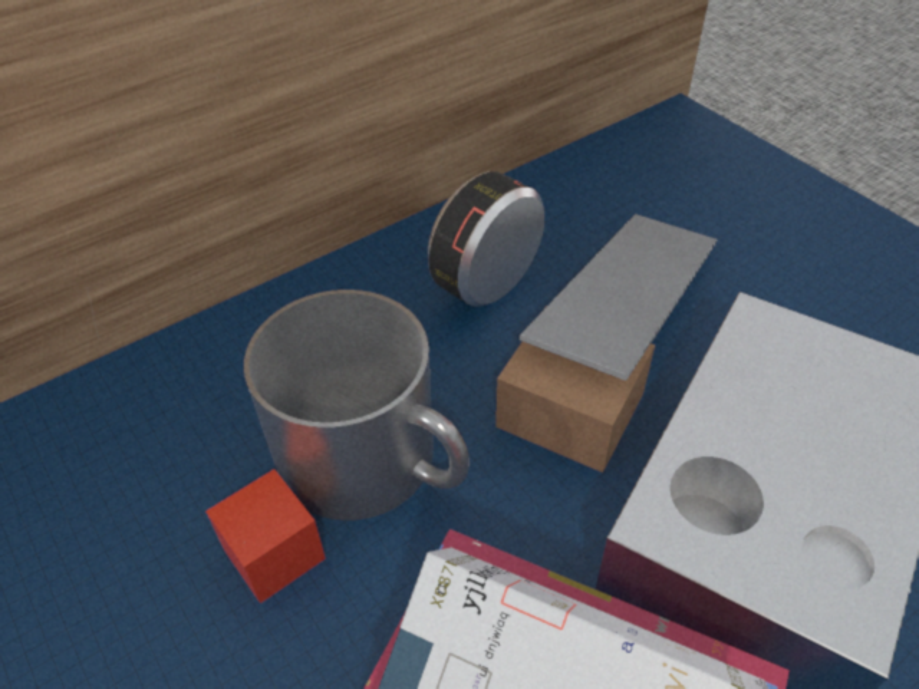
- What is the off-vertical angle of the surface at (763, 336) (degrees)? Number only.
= 90
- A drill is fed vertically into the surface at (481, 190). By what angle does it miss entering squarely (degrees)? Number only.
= 6
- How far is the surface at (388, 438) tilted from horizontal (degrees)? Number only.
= 90
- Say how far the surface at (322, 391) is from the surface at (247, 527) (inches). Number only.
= 4
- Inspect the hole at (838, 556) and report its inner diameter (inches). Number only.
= 1
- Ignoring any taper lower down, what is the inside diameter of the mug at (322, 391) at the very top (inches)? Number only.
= 3
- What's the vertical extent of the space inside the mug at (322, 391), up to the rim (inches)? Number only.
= 3
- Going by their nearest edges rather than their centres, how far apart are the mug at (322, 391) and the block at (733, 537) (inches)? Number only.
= 3
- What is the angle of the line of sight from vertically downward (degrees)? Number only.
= 43
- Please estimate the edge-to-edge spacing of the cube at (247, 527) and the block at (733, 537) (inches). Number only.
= 5
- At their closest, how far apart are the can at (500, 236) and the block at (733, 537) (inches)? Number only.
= 6
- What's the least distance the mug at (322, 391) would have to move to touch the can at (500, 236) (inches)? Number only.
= 3
